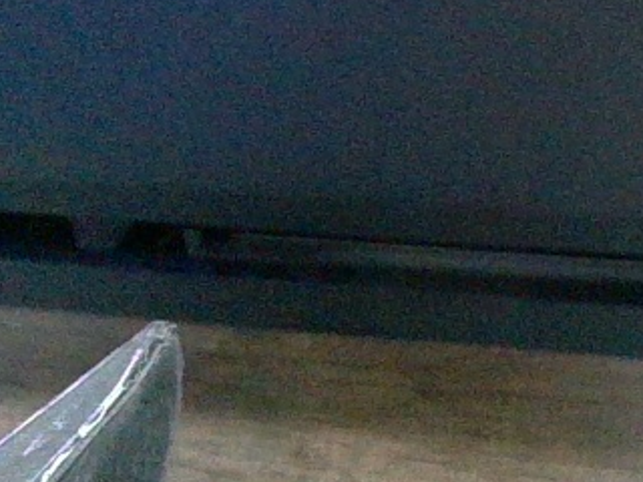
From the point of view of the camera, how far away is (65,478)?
80 millimetres

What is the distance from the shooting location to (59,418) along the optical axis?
85 mm

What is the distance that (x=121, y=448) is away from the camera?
0.090 m

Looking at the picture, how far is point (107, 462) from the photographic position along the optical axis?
0.285 feet
